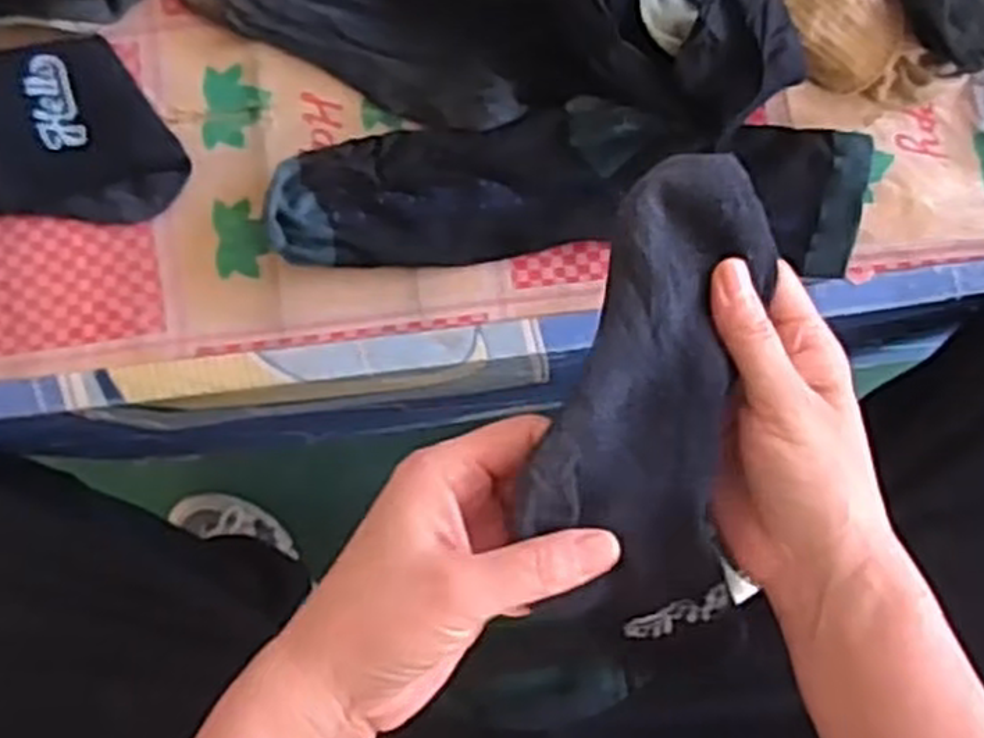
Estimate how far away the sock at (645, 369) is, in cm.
38.1
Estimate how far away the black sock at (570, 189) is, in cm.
51.5
